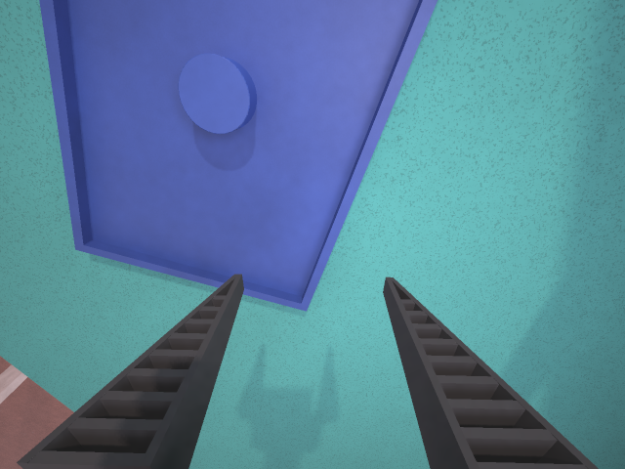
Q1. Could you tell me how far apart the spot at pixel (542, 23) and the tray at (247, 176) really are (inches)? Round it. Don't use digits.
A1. eight inches

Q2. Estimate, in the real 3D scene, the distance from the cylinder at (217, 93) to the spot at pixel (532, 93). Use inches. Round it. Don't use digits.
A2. eight inches

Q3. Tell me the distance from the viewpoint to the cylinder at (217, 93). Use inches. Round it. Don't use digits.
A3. six inches

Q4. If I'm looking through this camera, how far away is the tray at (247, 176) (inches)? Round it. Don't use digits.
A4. eight inches

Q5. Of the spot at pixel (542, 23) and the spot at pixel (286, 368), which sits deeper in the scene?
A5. the spot at pixel (286, 368)

